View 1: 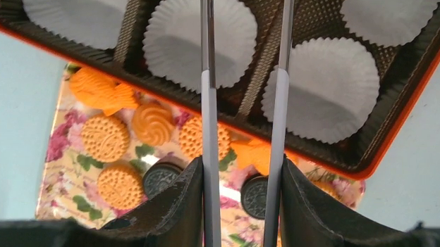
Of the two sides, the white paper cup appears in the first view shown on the right.
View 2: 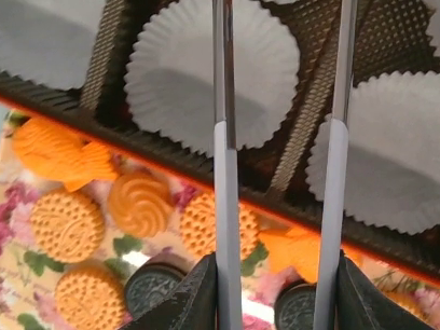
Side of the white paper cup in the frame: right.
